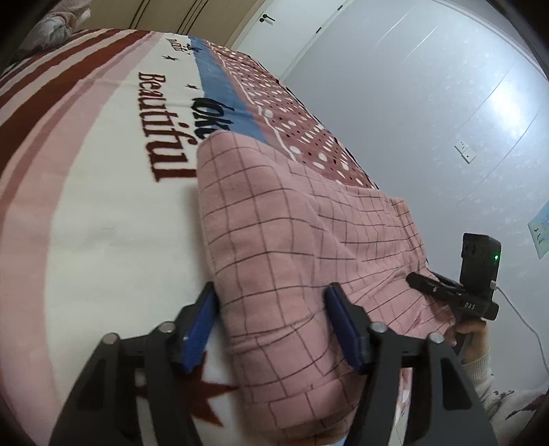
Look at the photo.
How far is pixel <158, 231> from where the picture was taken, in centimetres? 12
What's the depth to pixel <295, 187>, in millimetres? 120
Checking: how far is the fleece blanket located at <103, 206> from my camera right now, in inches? 4
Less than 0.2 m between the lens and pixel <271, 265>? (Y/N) Y
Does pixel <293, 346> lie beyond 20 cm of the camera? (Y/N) N
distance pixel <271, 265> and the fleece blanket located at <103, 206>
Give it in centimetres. 11
